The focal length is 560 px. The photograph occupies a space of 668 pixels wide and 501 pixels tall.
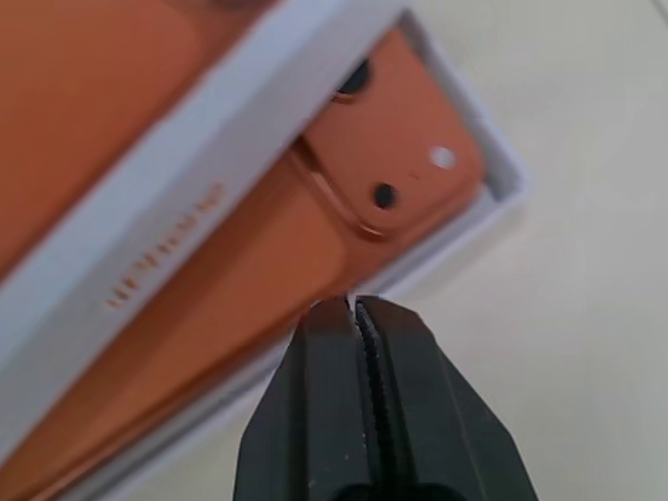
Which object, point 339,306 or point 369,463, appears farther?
point 339,306

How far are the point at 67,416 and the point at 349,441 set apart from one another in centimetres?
9.6

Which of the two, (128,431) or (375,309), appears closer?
(375,309)

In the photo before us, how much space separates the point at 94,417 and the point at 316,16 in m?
0.104

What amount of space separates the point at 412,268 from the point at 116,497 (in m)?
0.100

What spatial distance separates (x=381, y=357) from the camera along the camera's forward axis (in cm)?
7.3

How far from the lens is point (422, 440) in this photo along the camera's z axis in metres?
0.061

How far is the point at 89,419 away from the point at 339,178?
89 mm

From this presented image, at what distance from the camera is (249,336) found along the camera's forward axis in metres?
0.144

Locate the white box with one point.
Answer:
(503, 171)

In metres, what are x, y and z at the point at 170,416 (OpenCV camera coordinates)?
(-0.041, 0.042, 0.138)

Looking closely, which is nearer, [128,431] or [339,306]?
[339,306]

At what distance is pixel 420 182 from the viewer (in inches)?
6.32

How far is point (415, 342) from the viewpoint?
0.075m

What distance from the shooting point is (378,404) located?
0.226 ft

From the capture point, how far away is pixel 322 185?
0.155 metres

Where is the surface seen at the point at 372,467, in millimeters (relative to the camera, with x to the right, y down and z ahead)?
(4, 24, 60)

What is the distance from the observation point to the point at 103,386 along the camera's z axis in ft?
0.434
